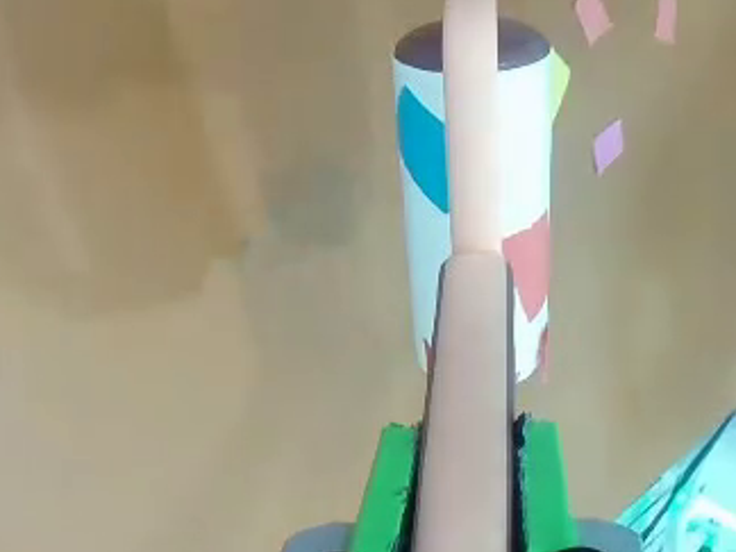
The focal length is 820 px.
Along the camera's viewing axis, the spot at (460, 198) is 18.1 cm out.
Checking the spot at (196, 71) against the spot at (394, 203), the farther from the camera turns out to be the spot at (394, 203).
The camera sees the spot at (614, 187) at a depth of 43.1 cm.
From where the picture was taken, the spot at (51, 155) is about 23.3 cm away.
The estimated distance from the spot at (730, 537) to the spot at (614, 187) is 58.0 cm.
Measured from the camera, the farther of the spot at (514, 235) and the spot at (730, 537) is the spot at (730, 537).
